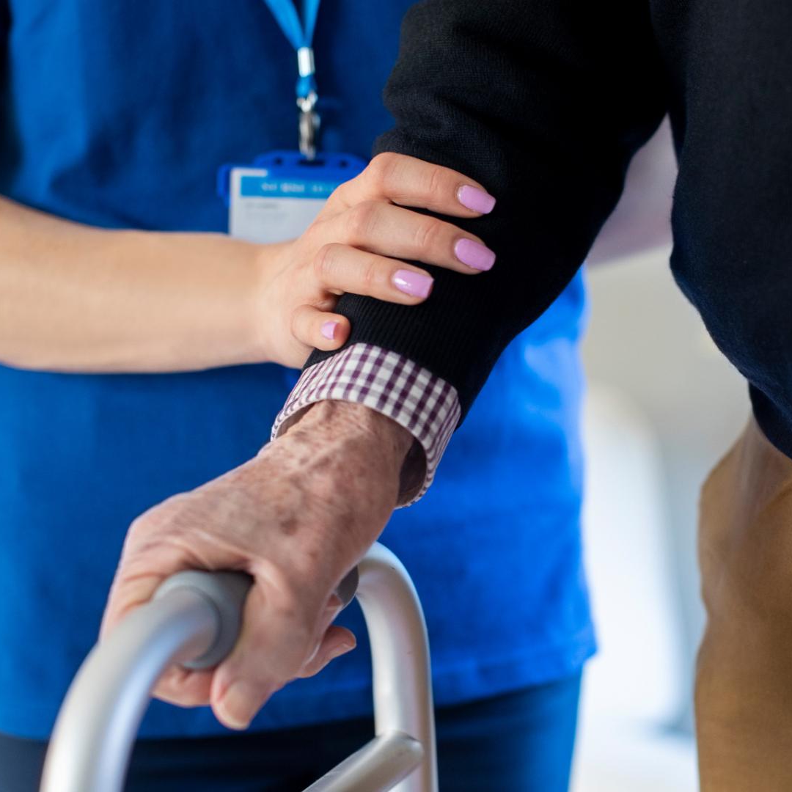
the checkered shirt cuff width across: 7.7 cm
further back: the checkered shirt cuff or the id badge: the id badge
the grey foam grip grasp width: 3.0 cm
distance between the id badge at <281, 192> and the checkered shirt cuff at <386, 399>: 26.2 cm
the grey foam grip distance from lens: 62.3 cm
